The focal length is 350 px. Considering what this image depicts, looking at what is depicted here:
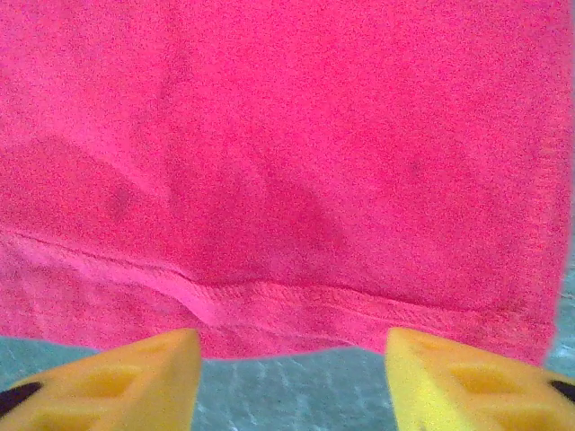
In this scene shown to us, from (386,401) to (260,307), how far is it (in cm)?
6.9

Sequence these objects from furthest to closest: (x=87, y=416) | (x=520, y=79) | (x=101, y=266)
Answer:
1. (x=101, y=266)
2. (x=520, y=79)
3. (x=87, y=416)

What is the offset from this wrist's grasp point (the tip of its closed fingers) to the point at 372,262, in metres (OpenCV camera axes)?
(0.031, -0.016, 0.042)

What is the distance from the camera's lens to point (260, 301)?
0.141 metres

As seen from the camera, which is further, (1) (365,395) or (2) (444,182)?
(1) (365,395)

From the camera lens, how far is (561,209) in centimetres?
12.6

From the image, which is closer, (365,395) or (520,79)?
(520,79)

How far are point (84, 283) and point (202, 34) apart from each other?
0.367 ft

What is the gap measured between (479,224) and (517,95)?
1.79 inches

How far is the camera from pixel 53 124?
0.136 metres

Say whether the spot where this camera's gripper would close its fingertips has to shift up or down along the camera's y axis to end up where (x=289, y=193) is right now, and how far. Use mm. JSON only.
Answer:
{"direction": "up", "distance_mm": 42}

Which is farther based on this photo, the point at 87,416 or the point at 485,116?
the point at 485,116

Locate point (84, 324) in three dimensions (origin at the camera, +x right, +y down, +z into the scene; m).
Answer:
(-0.090, 0.049, 0.152)

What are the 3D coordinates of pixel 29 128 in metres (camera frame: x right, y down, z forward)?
(-0.103, -0.033, 0.137)

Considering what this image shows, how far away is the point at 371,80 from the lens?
0.122 meters

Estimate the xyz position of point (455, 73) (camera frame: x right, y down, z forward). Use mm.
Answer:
(55, -47, 118)

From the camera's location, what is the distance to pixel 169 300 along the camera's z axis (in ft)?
0.481

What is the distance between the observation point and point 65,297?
0.150 meters

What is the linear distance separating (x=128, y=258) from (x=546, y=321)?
16.6 cm

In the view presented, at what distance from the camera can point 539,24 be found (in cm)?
11.1

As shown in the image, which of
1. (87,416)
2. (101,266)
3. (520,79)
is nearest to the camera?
(87,416)

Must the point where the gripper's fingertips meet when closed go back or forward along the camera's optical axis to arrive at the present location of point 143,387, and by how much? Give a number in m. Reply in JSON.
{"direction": "back", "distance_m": 0.030}

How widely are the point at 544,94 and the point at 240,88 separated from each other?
0.342 ft

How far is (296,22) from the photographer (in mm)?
121

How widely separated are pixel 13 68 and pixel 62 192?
49mm

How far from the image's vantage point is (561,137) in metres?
0.118

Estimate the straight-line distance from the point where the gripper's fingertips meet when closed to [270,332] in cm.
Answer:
5.6
